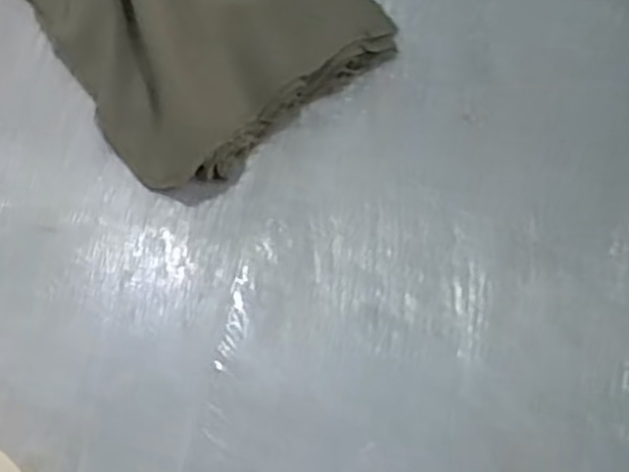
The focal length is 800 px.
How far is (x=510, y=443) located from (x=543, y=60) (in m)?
0.48

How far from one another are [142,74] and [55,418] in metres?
0.40

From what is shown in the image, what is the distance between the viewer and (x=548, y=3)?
1098 millimetres

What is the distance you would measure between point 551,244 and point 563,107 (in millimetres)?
190

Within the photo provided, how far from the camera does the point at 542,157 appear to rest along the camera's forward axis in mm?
982

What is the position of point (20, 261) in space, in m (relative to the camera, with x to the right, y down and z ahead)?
(-0.318, 0.027, 0.819)

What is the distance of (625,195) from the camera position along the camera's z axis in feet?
3.17

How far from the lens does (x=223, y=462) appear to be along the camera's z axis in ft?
2.49

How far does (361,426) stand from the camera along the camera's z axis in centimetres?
79.7

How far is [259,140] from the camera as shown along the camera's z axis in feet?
3.06

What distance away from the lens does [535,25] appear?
3.540 ft

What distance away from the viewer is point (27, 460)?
732mm

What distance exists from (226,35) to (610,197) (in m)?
0.46

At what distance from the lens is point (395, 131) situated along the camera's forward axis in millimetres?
970

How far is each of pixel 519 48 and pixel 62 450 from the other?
726mm

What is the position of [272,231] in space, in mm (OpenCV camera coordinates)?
(-52, -5, 884)

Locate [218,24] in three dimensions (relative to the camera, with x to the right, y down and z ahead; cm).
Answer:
(-11.8, -24.8, 93.6)

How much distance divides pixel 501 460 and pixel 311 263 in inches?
10.47
